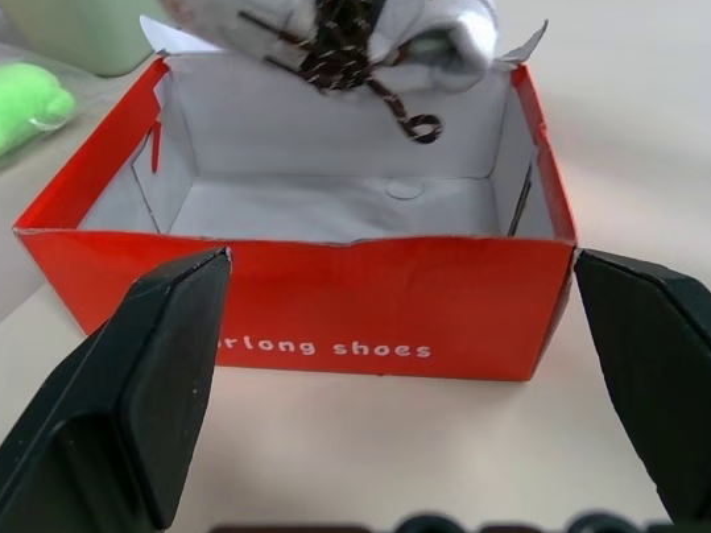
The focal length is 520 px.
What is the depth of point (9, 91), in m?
0.369
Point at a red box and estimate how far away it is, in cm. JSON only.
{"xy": [392, 256], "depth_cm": 17.8}
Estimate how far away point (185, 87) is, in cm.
29.5
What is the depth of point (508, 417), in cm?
21.0
